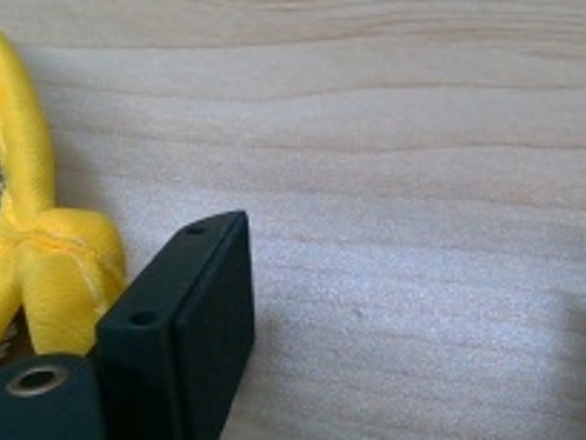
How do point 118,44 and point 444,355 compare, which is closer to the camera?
point 444,355
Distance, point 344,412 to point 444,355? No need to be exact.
2 cm
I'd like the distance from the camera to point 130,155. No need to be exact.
13 cm
